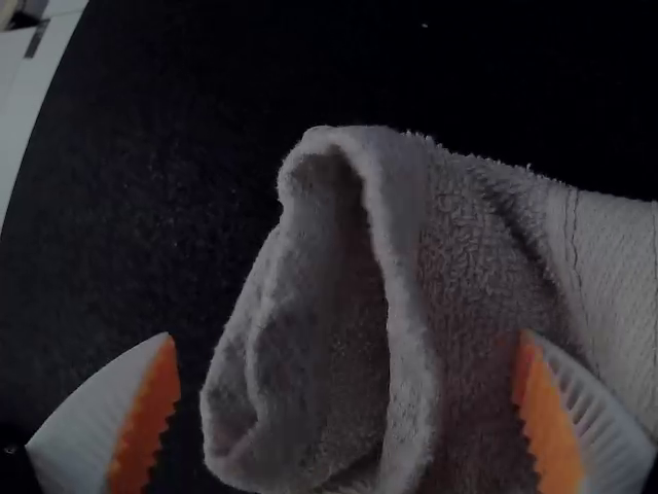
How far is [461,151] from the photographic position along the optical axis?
16.2cm

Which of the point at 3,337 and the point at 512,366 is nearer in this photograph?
the point at 512,366

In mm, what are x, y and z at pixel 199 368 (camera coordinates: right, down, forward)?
(-53, 43, 214)

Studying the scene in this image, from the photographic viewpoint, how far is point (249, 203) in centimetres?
21.0

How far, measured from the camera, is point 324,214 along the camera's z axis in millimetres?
142

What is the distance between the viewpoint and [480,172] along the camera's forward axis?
147 mm

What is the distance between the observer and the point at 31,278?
326 mm

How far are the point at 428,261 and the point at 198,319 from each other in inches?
4.36

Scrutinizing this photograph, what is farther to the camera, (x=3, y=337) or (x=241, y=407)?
(x=3, y=337)

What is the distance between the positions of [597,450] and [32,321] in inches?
13.23

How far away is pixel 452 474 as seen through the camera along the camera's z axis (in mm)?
141

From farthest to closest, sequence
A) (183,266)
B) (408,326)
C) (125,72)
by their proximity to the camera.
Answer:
1. (125,72)
2. (183,266)
3. (408,326)

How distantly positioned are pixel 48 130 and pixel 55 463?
0.326m

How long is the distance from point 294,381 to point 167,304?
0.360 ft

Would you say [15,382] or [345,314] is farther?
[15,382]

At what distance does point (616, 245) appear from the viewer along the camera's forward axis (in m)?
0.126

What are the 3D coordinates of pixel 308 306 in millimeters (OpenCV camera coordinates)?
(-7, 12, 142)

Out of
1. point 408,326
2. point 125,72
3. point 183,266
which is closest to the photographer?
point 408,326

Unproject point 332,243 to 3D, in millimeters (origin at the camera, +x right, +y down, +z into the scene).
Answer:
(-1, -4, 144)

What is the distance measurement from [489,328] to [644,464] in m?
0.062

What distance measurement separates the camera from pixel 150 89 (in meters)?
0.268

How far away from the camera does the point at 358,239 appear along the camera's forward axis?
14.6cm
